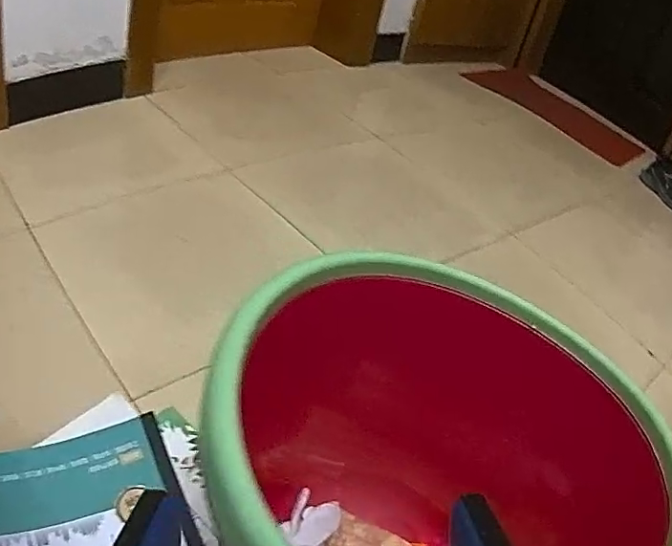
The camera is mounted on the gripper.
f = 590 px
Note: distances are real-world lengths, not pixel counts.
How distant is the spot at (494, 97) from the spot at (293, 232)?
141 centimeters
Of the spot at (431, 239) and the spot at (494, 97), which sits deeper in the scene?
the spot at (494, 97)
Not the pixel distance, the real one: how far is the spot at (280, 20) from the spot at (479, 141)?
86 centimeters
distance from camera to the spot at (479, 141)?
184 centimeters
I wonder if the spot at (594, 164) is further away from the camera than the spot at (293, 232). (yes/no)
yes
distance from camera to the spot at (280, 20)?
204 centimeters
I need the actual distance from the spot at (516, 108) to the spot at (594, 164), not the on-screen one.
41 centimeters
